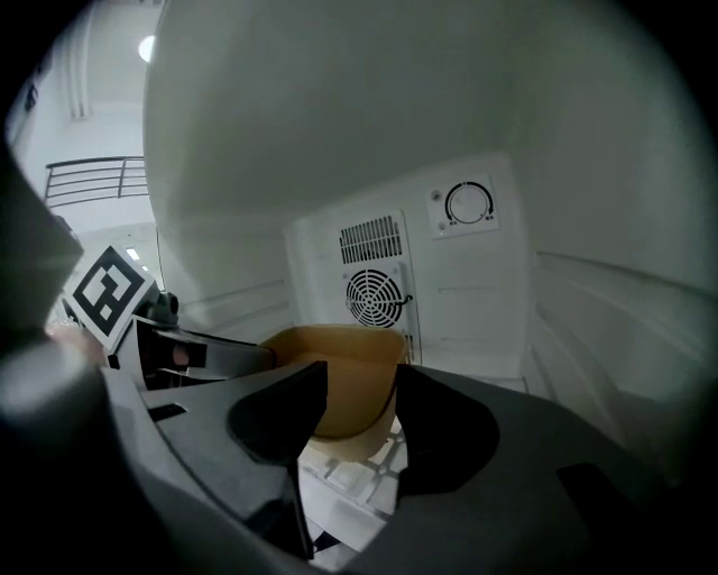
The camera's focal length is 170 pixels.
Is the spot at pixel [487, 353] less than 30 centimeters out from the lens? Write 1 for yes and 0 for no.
1
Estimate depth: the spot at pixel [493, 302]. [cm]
14.1 centimeters.
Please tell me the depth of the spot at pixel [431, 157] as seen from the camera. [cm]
13.2 centimeters.
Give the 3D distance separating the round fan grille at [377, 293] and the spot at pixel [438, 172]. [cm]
14.8 centimeters.
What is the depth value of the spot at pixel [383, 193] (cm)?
18.1 centimeters.
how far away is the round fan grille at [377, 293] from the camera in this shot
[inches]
7.9 inches.
